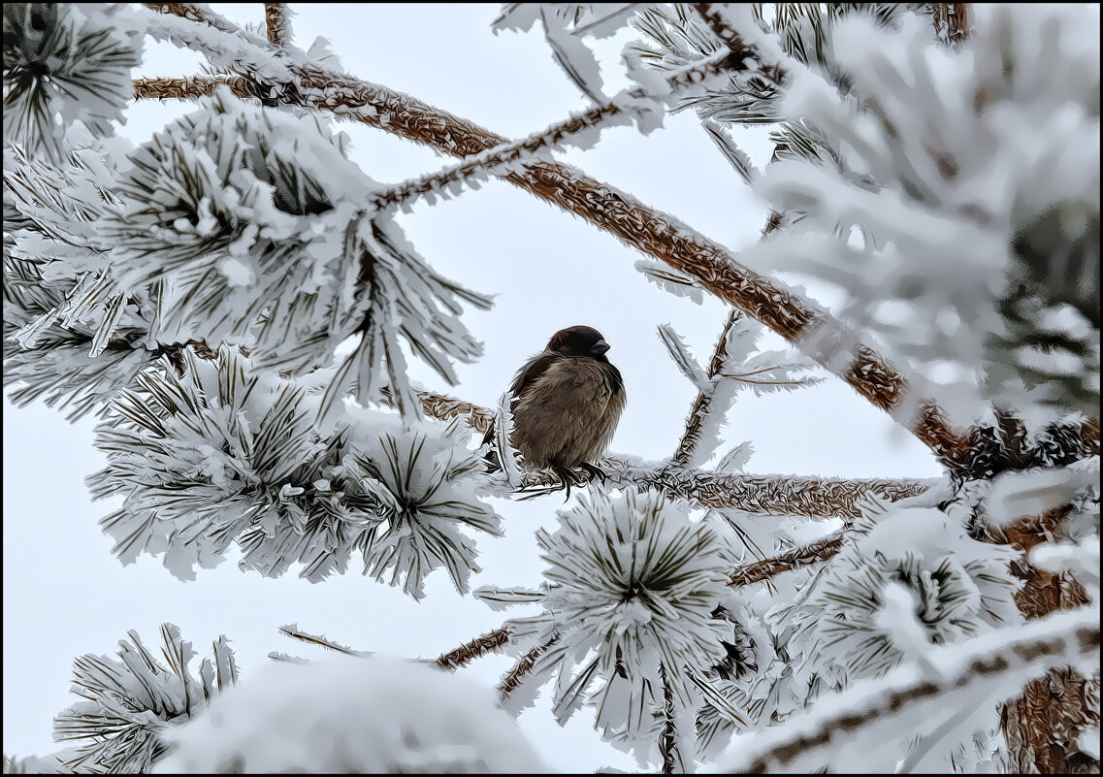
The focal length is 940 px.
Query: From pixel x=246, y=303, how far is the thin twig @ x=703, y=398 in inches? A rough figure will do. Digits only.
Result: 13
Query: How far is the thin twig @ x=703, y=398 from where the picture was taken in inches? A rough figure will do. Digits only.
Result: 23
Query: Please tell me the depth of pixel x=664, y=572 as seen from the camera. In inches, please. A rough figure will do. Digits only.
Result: 15
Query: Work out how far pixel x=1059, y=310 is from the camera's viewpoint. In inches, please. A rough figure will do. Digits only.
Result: 11
